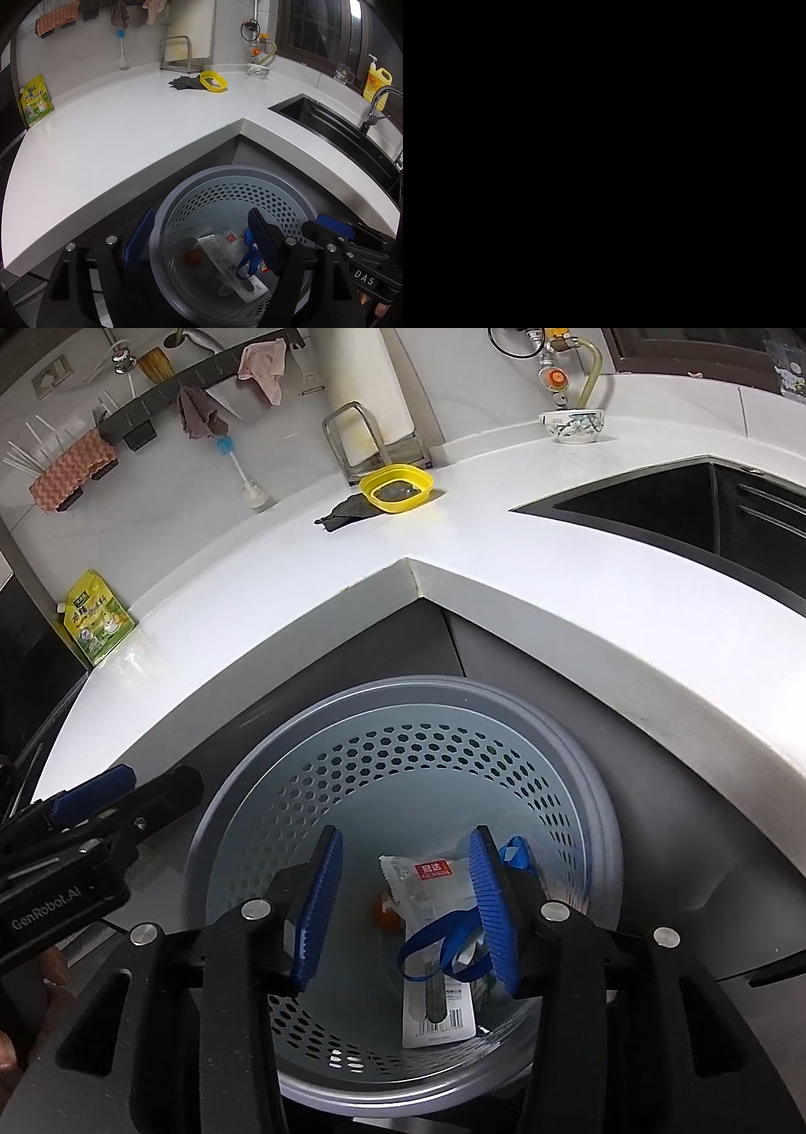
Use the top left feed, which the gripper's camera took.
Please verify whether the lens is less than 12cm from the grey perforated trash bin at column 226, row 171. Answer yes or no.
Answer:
No
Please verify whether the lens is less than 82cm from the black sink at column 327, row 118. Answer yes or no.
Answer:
Yes
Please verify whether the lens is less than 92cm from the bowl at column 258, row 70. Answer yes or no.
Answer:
Yes
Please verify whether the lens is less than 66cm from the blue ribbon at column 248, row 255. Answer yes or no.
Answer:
Yes
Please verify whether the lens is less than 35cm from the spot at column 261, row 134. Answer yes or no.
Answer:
Yes
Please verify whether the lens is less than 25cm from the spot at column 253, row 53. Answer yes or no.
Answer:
No
